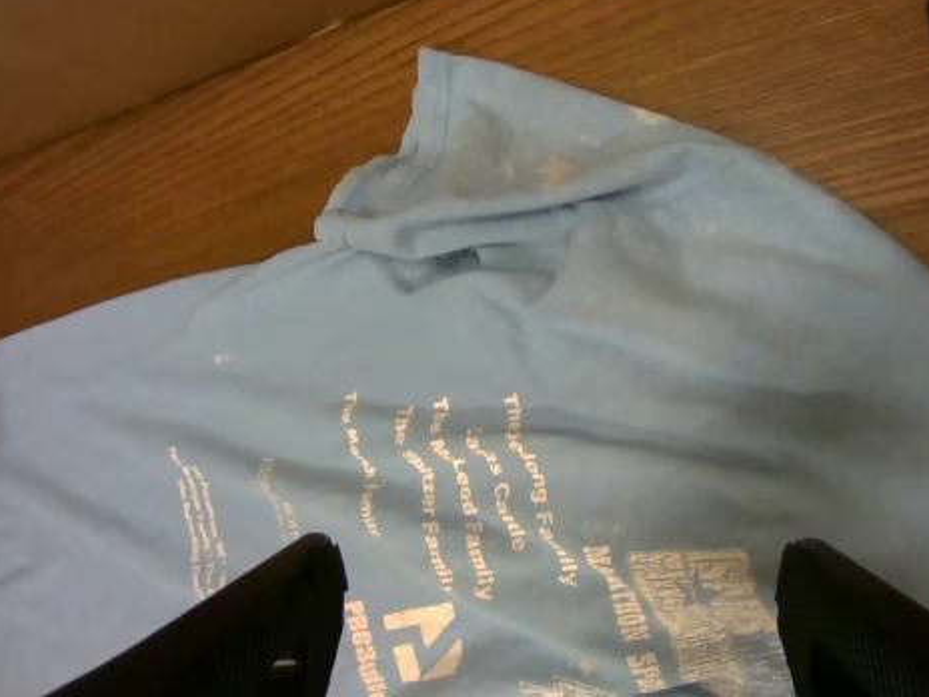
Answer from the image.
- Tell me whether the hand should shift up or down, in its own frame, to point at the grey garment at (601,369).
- down
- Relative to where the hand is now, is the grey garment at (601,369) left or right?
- right
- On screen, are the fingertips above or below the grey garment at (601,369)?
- below
